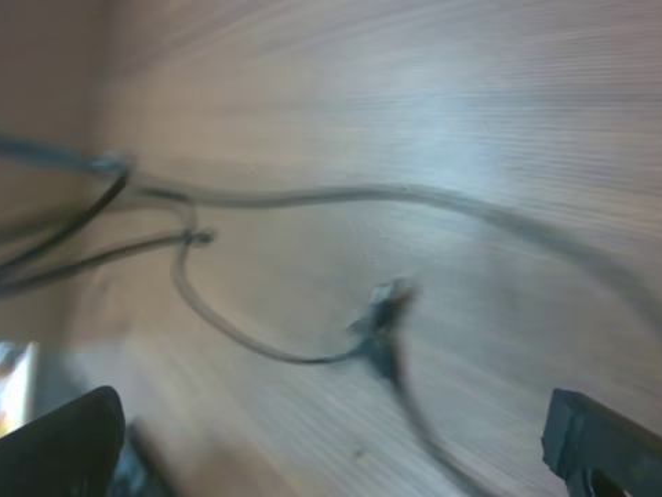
<question>Does the camera see pixel column 459, row 102 from a shorter distance than pixel column 171, row 332? Write 1 for yes and 0 for no.</question>
<answer>1</answer>
<question>In this picture, how far from the camera is pixel column 494, row 314?</question>
<answer>Roughly 225 mm.</answer>
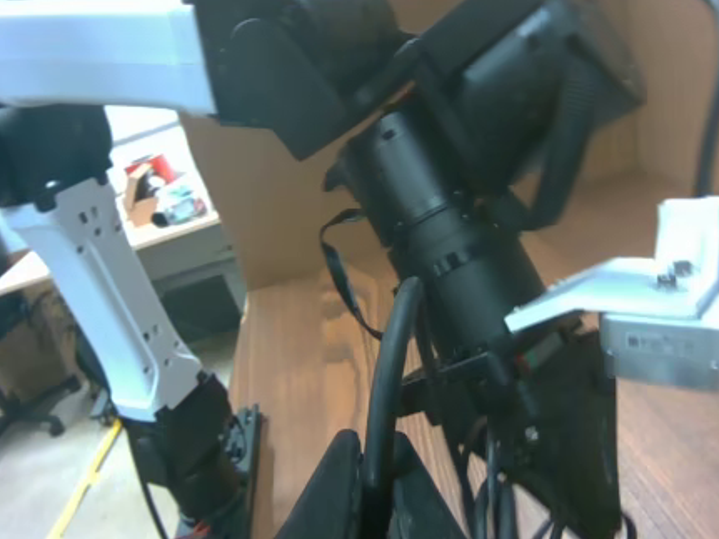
<question>Does the camera see pixel column 354, row 156 from a shorter distance than pixel column 134, row 334? Write 1 for yes and 0 for no.</question>
<answer>1</answer>
<question>In this picture, how far from the camera is pixel column 568, row 15?</question>
<answer>Roughly 176 mm.</answer>
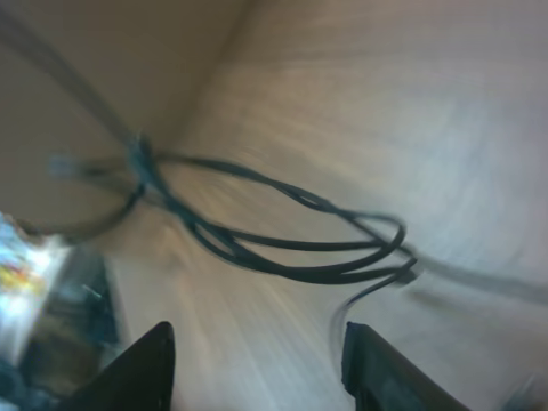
<question>Does the camera see pixel column 414, row 163 from a shorter distance than pixel column 207, row 71? Write 1 for yes and 0 for no.</question>
<answer>1</answer>
<question>In this picture, how far from the camera is pixel column 178, row 16?</question>
<answer>Roughly 738 mm.</answer>
